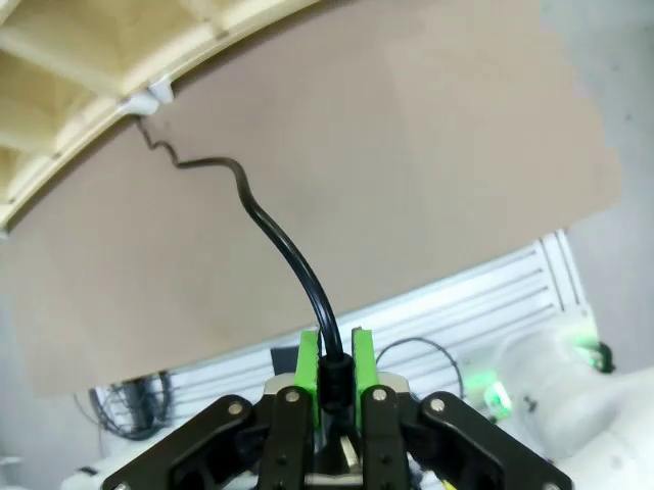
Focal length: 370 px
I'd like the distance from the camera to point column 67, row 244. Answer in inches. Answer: 23.1in
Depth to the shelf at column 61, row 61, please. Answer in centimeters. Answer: 34.5cm
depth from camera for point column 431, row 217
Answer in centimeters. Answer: 42.9cm
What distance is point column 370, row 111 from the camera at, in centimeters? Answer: 45.0cm
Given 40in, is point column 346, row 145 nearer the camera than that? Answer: Yes
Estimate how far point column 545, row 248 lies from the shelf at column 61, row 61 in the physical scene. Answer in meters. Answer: 0.761m
